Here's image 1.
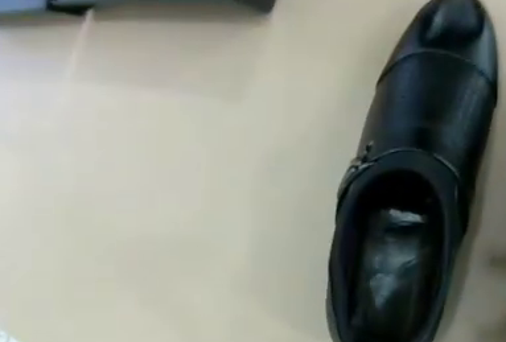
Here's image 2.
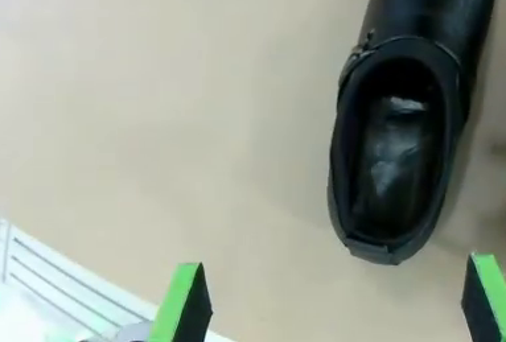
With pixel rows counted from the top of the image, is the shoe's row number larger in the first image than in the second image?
yes

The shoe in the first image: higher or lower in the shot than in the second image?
lower

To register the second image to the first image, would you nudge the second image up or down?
down

